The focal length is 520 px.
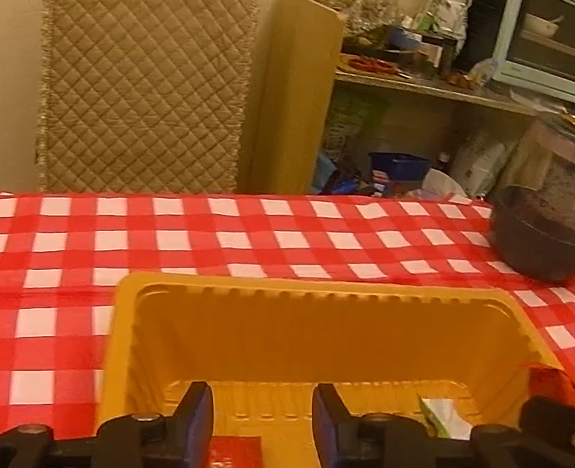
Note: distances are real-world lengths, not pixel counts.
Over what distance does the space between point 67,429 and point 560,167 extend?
478mm

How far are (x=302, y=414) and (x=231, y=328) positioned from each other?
72 mm

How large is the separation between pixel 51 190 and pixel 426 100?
1.003 metres

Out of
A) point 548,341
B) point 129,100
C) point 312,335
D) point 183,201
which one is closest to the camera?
point 312,335

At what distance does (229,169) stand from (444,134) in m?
0.684

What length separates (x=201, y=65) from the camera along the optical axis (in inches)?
39.88

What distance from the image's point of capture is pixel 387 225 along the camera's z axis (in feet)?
1.796

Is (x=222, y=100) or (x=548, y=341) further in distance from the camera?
(x=222, y=100)

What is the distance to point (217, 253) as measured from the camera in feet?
1.476

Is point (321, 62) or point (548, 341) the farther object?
point (321, 62)

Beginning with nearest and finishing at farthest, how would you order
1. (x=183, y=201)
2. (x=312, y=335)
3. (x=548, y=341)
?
(x=312, y=335)
(x=548, y=341)
(x=183, y=201)

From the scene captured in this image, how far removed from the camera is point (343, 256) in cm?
48.2

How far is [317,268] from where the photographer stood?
45.6 centimetres

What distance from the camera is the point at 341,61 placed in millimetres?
987

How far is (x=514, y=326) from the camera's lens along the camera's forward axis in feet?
1.099

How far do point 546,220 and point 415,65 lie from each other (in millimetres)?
665

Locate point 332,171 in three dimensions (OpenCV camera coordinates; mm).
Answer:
(95, -134, 1102)

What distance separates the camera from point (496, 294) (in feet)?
1.167

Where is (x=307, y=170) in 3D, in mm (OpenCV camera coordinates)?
(40, -127, 1034)

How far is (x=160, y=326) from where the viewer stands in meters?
0.305

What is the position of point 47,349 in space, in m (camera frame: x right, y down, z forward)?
(-0.161, 0.076, 0.316)

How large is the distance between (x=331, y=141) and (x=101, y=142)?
59.2cm

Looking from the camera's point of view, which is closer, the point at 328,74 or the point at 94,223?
the point at 94,223
